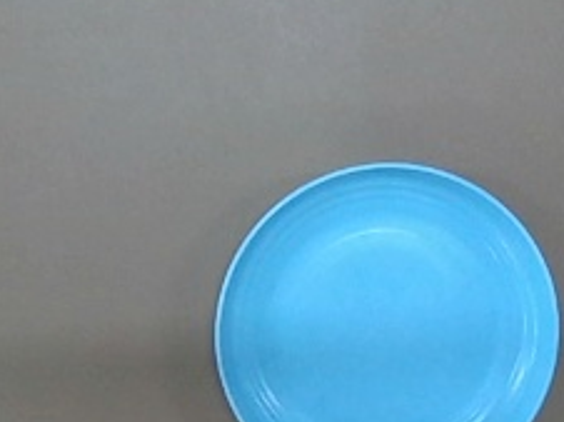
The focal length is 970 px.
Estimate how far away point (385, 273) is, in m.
0.568
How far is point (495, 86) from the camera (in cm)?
56.6
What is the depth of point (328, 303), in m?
0.569
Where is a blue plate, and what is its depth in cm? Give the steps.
Pixel: (390, 305)
Opposite edges: (215, 333), (557, 333)
Span in the image = 557 - 215 = 342 px
Actual span ~ 19.6 cm
Distance from the camera = focal length * actual span / span in the image = 970 * 19.6 / 342 = 55.6 cm
